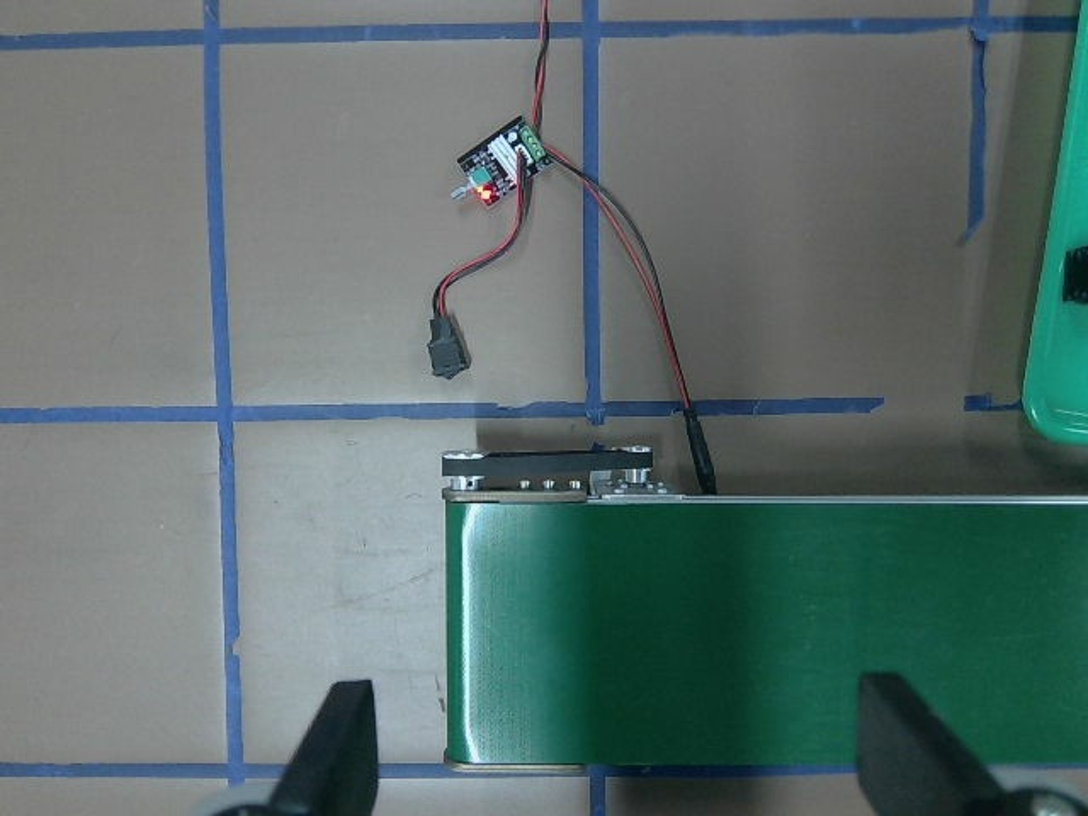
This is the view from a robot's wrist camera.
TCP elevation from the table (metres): 0.355
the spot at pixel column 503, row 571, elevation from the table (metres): 0.078
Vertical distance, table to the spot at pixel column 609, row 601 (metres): 0.078
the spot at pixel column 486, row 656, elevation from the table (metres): 0.078
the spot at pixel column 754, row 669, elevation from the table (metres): 0.077
